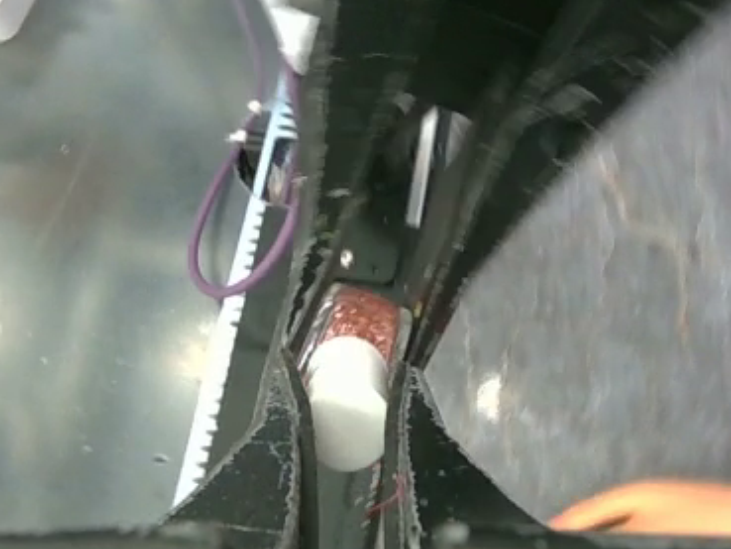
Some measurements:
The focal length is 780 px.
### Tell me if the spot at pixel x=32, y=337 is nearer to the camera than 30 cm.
Nope

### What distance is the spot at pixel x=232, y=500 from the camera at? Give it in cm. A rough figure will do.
Approx. 9 cm

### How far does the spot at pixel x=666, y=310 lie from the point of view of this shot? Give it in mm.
Approx. 533 mm

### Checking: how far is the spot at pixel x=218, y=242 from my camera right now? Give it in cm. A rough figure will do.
Approx. 57 cm

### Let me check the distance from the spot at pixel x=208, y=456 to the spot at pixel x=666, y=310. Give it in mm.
Approx. 327 mm

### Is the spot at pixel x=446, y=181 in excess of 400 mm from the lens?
Nope

